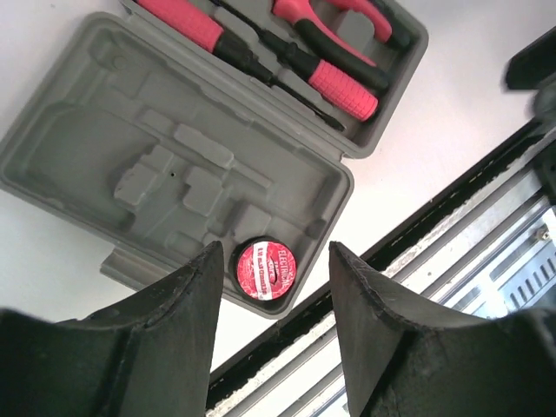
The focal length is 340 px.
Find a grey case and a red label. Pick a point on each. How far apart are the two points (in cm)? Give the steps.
Grey case: pixel (145, 141), depth ~ 22.7 cm
Red label: pixel (267, 268), depth ~ 23.7 cm
Offset across the image ~ 12.0 cm
Depth offset = 23.7 - 22.7 = 1.0 cm
Total distance = sqrt(offset across the image**2 + depth offset**2) = sqrt(12.0**2 + 1.0**2) = 12.0 cm
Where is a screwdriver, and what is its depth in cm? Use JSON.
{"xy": [180, 15], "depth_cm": 21.4}
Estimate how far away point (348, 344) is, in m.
0.109
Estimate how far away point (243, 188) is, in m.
0.246
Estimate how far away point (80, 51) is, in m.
0.202
